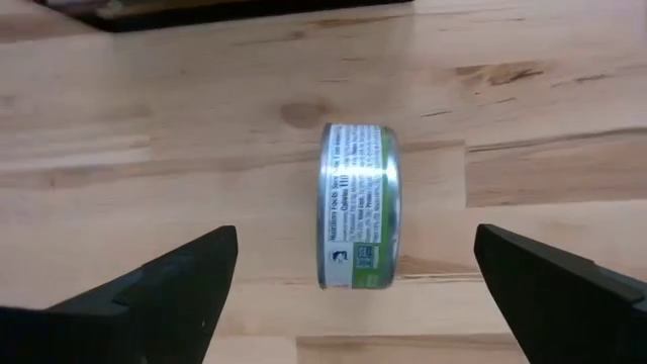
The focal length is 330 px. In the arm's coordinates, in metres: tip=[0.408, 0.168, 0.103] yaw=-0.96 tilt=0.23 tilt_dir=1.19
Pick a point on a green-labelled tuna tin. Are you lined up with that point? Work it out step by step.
Green-labelled tuna tin: pixel (358, 203)
Where the gripper would land: (363, 218)
Error right in the image ≈ -0.002 m
Error up in the image ≈ 0.005 m
Image right, in the arm's axes = (cos(yaw), sin(yaw)) = (cos(-0.96), sin(-0.96)) = (0.574, -0.819)
Image up, in the arm's axes = (-sin(yaw), cos(yaw)) = (0.819, 0.574)
Move = error right · image right + error up · image up = -0.002 · (0.574, -0.819) + 0.005 · (0.819, 0.574) = (0.003, 0.005) m
Target = tip + move = (0.408, 0.168) + (0.003, 0.005) = (0.411, 0.173) m
Length of the move = √(0.003² + 0.005²) = 0.006 m
Lined up (within 0.02 m)? 0.006 < 0.02, so yes
